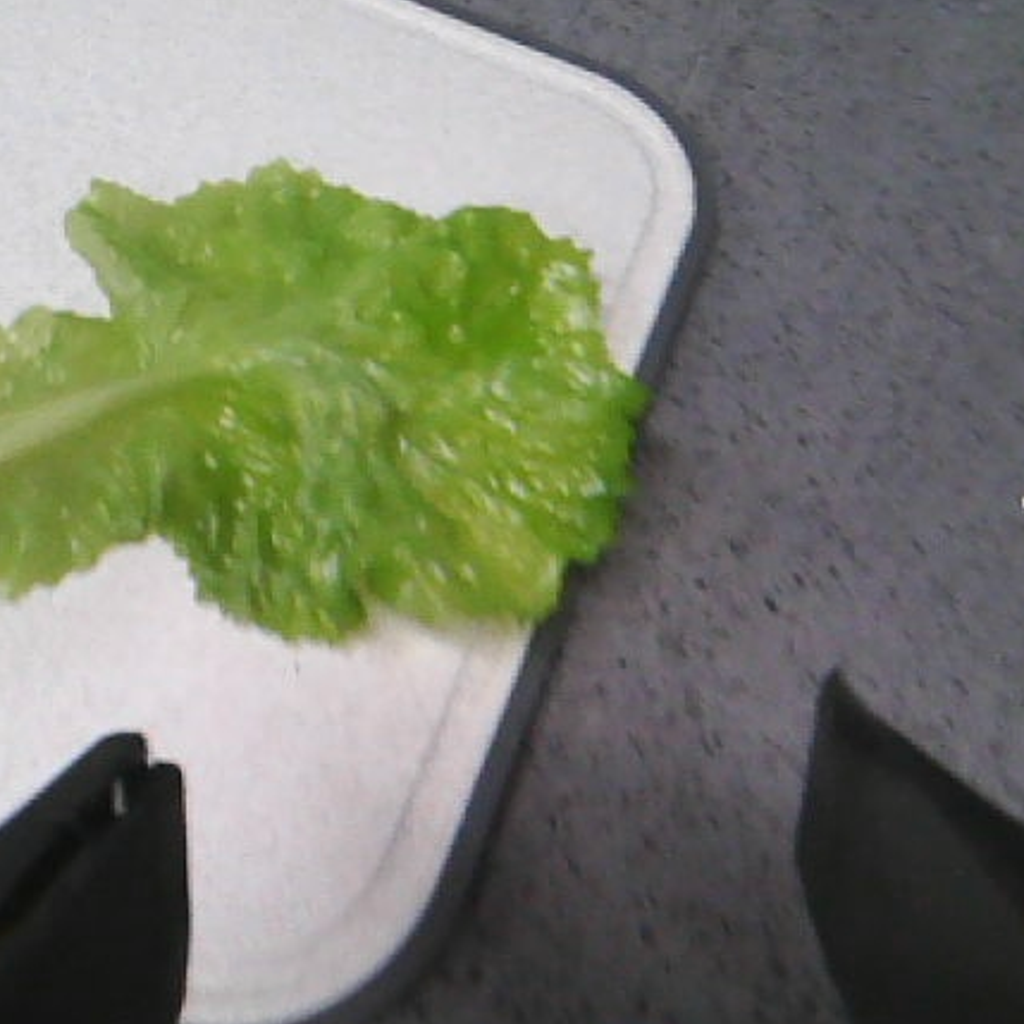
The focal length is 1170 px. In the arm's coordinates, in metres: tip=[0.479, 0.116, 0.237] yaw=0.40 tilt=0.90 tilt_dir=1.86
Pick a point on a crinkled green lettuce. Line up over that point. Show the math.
Crinkled green lettuce: at (364, 402)
Spot straight below the gripper: (420, 976)
Error right in the picture ≈ -0.014 m
Error up in the picture ≈ 0.100 m
Picture right, in the arm's axes = (cos(yaw), sin(yaw)) = (cos(0.40), sin(0.40)) = (0.921, 0.389)
Picture up, in the arm's axes = (-sin(yaw), cos(yaw)) = (-0.389, 0.921)
Move = error right × picture right + error up × picture up = -0.014 × (0.921, 0.389) + 0.100 × (-0.389, 0.921) = (-0.052, 0.087) m
Target = tip + move = (0.479, 0.116) + (-0.052, 0.087) = (0.427, 0.203) m
Distance to move = √((-0.052)² + 0.087²) = 0.101 m
Lined up before moving (within 0.02 m)? 0.101 ≥ 0.02, so no
